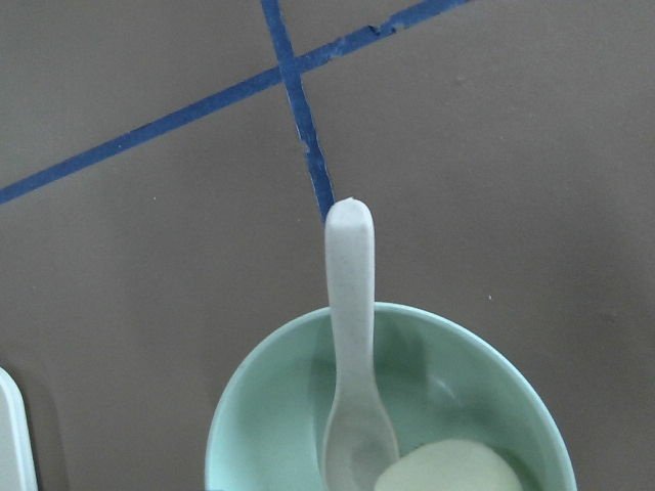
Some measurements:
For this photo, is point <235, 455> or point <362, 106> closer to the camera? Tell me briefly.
Should be point <235, 455>.
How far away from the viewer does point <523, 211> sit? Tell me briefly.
Around 22 centimetres.
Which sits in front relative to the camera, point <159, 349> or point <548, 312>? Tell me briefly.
The nearer one is point <548, 312>.
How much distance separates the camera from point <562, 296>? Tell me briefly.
Its depth is about 21 centimetres.
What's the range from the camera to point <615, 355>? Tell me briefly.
Estimated at 20 centimetres.
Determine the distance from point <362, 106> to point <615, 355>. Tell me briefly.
My estimate is 16 centimetres.
